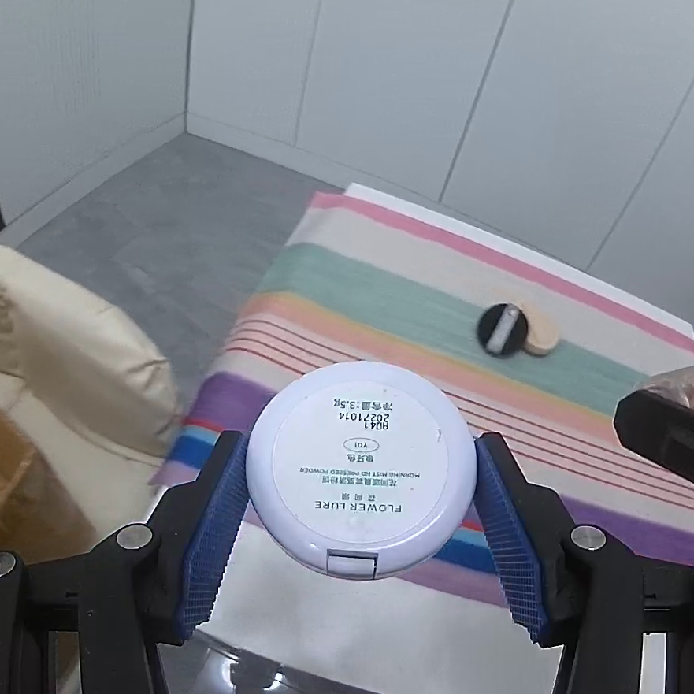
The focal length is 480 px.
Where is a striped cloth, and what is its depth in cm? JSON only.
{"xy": [424, 293], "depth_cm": 51.0}
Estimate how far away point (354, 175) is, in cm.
138.7
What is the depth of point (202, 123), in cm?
146.0
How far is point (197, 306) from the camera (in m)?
1.024
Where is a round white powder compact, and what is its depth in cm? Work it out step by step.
Position in the image: (361, 470)
Endpoints: (263, 526), (460, 413)
Apparent size = √((460 − 263)² + (526 − 413)²) = 227 px
Real size ≈ 5.5 cm
Depth = focal length × real size ÷ apparent size = 480 × 5.5 ÷ 227 = 11.6 cm
